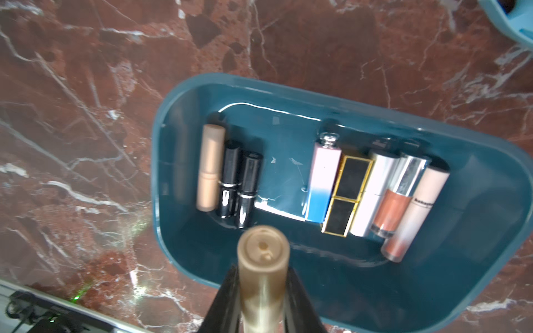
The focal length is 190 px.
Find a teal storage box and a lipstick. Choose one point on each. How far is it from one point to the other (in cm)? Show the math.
Teal storage box: pixel (369, 294), depth ≈ 18.1 cm
Lipstick: pixel (247, 193), depth ≈ 18.6 cm
Gap across the image ≈ 14.9 cm
Depth gap = 18.6 - 18.1 = 0.5 cm
Distance = sqrt(gap across the image^2 + depth gap^2) = sqrt(14.9^2 + 0.5^2) = 14.9 cm
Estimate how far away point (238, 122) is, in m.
0.182
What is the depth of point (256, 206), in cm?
21.1
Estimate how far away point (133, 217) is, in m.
0.246
